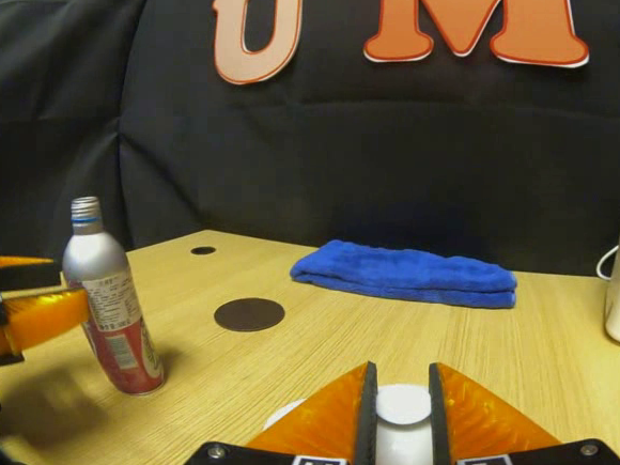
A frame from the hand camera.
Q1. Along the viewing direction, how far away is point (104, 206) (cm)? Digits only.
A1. 86.9

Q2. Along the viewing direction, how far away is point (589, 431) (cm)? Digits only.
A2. 16.7

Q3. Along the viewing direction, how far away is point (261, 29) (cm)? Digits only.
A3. 65.1

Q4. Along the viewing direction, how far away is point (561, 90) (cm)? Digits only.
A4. 38.4

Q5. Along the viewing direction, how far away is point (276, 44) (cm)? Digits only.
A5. 64.3

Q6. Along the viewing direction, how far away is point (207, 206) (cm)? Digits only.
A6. 95.8

